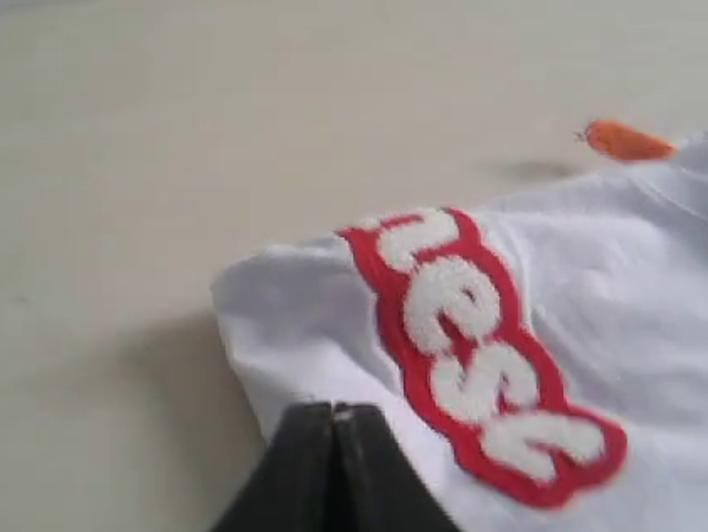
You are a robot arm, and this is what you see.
<question>What's the distance between the spot at pixel (261, 514) and the spot at pixel (446, 187)? Give it in cm. A rough figure will do.</question>
<answer>38</answer>
<question>Depth estimate for the spot at pixel (71, 207), please. Give it in cm. A rough figure will do.</question>
<answer>43</answer>
<question>Straight-line distance, the spot at pixel (623, 216) to the spot at pixel (443, 428)? Give it in cm. A rough figure will do.</question>
<answer>15</answer>
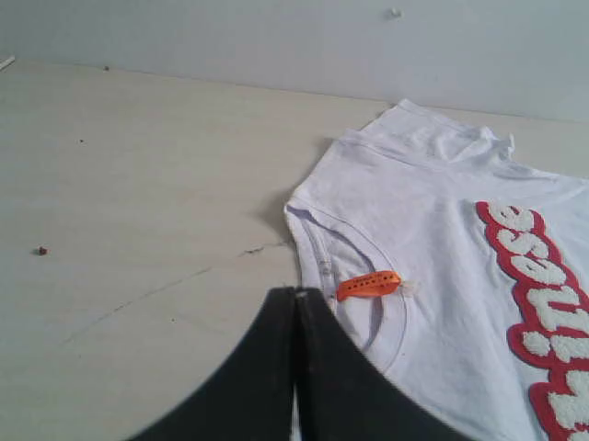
<question>What's the distance between the spot at pixel (490, 272) and the spot at pixel (535, 74)? Give it in cm. A rough figure will do.</question>
<answer>39</answer>
<question>Depth estimate for the spot at pixel (61, 157), please. Give it in cm. A rough figure will do.</question>
<answer>46</answer>
<question>Straight-line distance, the spot at pixel (164, 257) to the spot at pixel (61, 157)? Give it in cm. A rough figure will do.</question>
<answer>18</answer>
